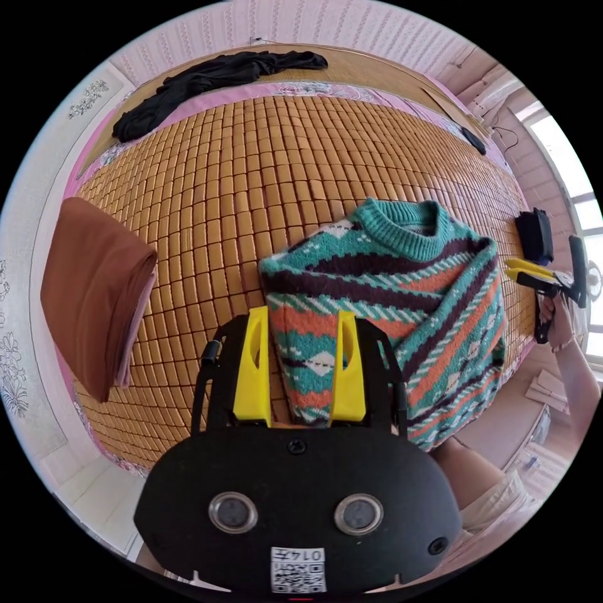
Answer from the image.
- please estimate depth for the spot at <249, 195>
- Somewhere near 0.240 meters.
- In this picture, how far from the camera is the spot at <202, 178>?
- 0.231 meters or so.
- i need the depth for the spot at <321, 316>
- It's about 0.208 meters away.
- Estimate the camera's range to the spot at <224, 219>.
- It's 0.236 meters away.
